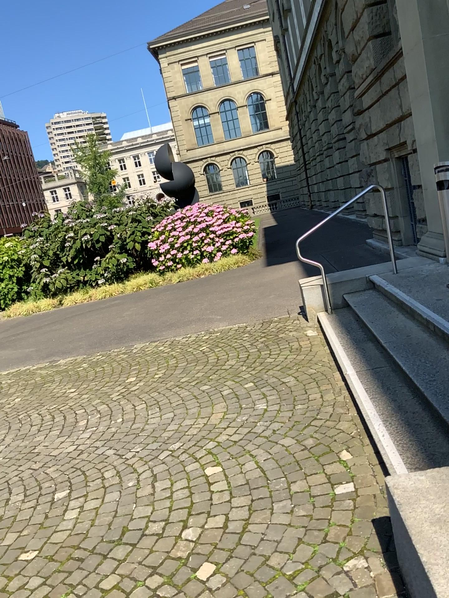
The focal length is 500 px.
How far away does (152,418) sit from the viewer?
12.9ft

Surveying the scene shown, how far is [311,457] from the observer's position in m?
2.88

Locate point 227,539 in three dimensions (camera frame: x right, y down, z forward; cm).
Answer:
(2, 115, 232)

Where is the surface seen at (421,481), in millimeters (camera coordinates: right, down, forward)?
(696, 665, 1756)

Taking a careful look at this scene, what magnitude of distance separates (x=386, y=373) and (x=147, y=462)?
1.77m

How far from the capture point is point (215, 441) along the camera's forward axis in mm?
3350

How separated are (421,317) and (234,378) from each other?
5.47 feet

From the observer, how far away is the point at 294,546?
2.17m

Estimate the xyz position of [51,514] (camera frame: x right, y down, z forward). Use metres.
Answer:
(-0.98, 1.27, 2.85)

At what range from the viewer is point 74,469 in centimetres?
330

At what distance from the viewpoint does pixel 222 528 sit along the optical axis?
2.41 m

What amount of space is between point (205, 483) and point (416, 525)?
5.00 feet

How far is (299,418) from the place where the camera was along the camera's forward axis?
3424 mm

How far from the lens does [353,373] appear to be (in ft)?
12.5

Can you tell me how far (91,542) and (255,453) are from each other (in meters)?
1.06

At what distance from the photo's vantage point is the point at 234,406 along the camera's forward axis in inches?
152
